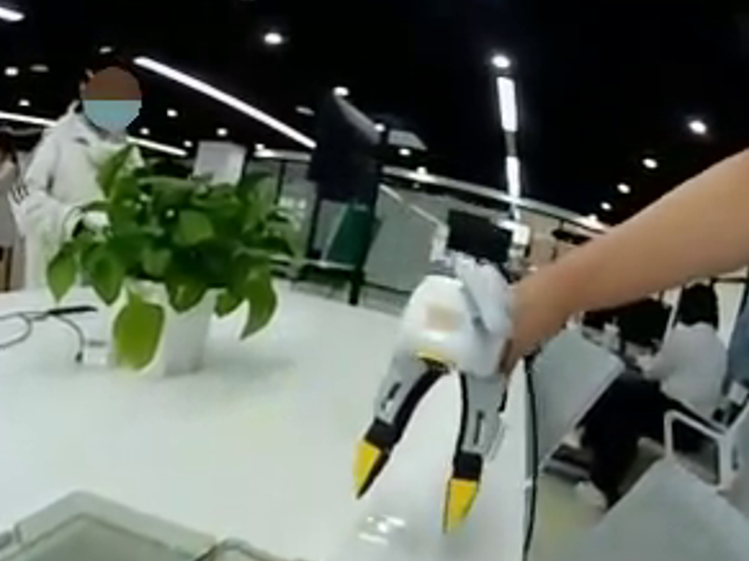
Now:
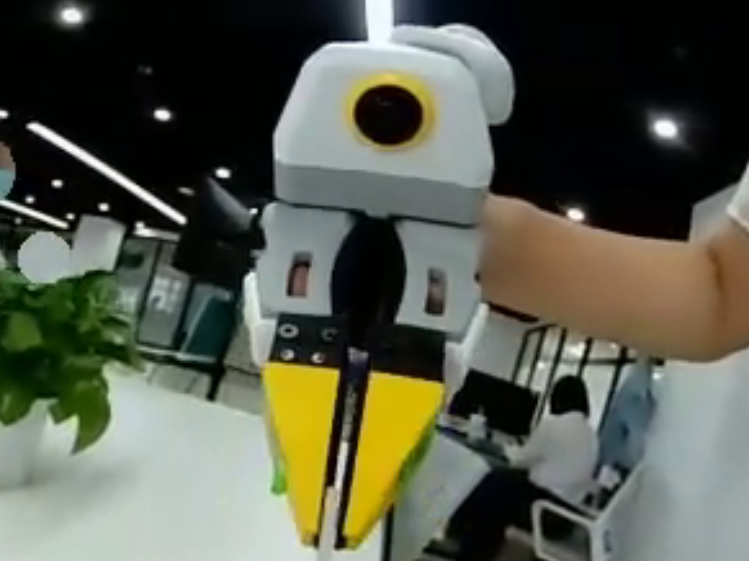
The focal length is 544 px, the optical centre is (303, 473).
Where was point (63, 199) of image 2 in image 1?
[179, 128]
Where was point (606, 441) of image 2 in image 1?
[735, 357]
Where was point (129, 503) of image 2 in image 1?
[294, 383]
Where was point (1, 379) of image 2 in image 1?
[174, 272]
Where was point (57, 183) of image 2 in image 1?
[172, 113]
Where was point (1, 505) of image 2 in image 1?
[176, 385]
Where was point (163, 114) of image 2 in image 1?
[274, 38]
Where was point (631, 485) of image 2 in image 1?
out of view
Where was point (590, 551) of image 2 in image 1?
[719, 467]
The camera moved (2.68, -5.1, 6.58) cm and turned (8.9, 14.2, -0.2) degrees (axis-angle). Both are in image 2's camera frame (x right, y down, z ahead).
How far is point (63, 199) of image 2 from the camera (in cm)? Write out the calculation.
In image 1: (179, 128)
Lens distortion: too large to triangulate
Depth by eye ≈ 504.7 cm
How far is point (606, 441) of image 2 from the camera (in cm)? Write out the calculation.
In image 1: (735, 357)
Lens distortion: too large to triangulate
Depth by eye ≈ 246.6 cm
